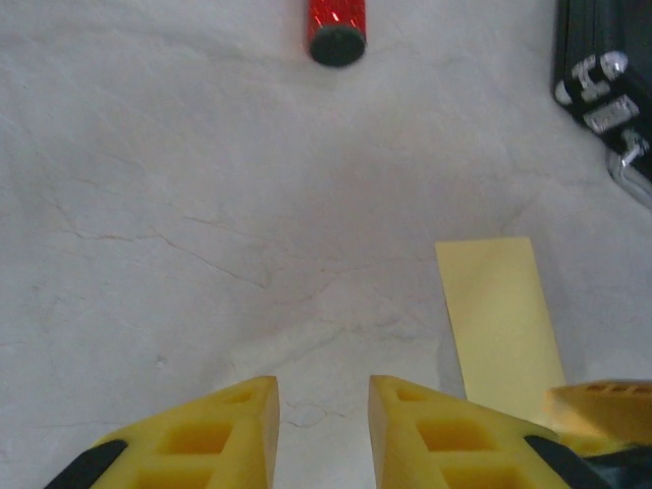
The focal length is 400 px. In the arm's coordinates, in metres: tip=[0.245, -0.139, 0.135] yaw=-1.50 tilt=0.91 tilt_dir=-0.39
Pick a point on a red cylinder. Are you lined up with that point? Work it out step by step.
Red cylinder: pixel (336, 24)
Where the gripper would land if lowered straight down: (200, 389)
Gap right in the image ≈ 0.054 m
Gap up in the image ≈ 0.215 m
Image right, in the arm's axes = (cos(yaw), sin(yaw)) = (cos(-1.50), sin(-1.50)) = (0.071, -0.997)
Image up, in the arm's axes = (-sin(yaw), cos(yaw)) = (0.997, 0.071)
Move = gap right × image right + gap up × image up = 0.054 × (0.071, -0.997) + 0.215 × (0.997, 0.071) = (0.218, -0.039) m
New position = tip + move = (0.245, -0.139) + (0.218, -0.039) = (0.463, -0.178) m
Length of the move = √(0.218² + (-0.039)²) = 0.221 m
Lined up (within 0.02 m)? 0.221 ≥ 0.02, so no
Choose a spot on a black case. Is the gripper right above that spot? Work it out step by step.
Black case: pixel (606, 83)
Where the gripper would land if lowered straight down: (200, 389)
Gap right in the image ≈ 0.341 m
Gap up in the image ≈ 0.271 m
Image right, in the arm's axes = (cos(yaw), sin(yaw)) = (cos(-1.50), sin(-1.50)) = (0.071, -0.997)
Image up, in the arm's axes = (-sin(yaw), cos(yaw)) = (0.997, 0.071)
Move = gap right × image right + gap up × image up = 0.341 × (0.071, -0.997) + 0.271 × (0.997, 0.071) = (0.294, -0.321) m
New position = tip + move = (0.245, -0.139) + (0.294, -0.321) = (0.539, -0.460) m
Length of the move = √(0.294² + (-0.321)²) = 0.435 m
Lined up (within 0.02 m)? 0.435 ≥ 0.02, so no
